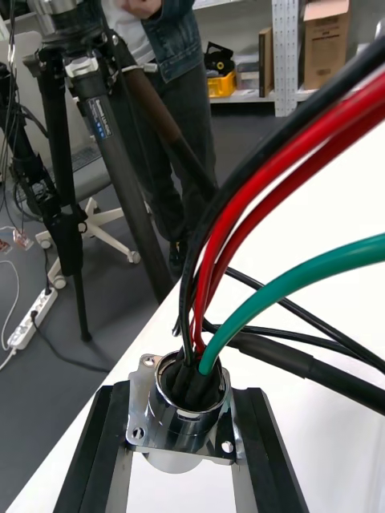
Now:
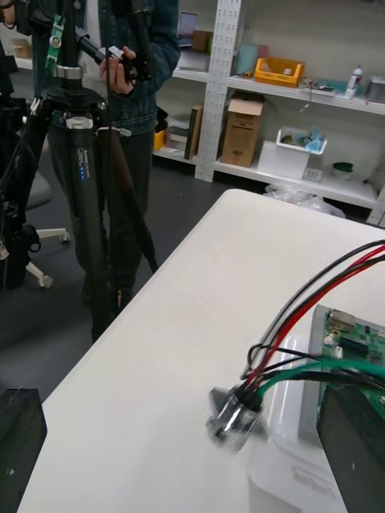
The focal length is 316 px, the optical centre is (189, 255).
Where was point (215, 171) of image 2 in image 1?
[298, 103]
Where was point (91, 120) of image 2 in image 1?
[94, 59]
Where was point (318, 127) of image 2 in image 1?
out of view
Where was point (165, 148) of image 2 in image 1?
[237, 92]
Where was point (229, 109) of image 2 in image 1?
[305, 18]
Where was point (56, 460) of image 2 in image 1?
hidden
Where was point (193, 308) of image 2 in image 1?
[260, 276]
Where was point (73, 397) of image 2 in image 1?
hidden
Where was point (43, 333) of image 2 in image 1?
[137, 307]
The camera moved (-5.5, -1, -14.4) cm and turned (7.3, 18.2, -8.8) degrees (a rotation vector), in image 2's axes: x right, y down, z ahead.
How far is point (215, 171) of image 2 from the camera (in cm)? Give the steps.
In image 1: (298, 103)
Lens distortion: small
With the camera's turn undone = (298, 103) rotated by (-7.3, -18.2, 8.8) degrees = (208, 167)
Parallax in x = 208 - 215 = -7 px, too small to triangulate
Depth by eye ~ 280.4 cm
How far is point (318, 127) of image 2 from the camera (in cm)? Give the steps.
In image 1: out of view, so can't triangulate
Depth by eye ~ 251.9 cm
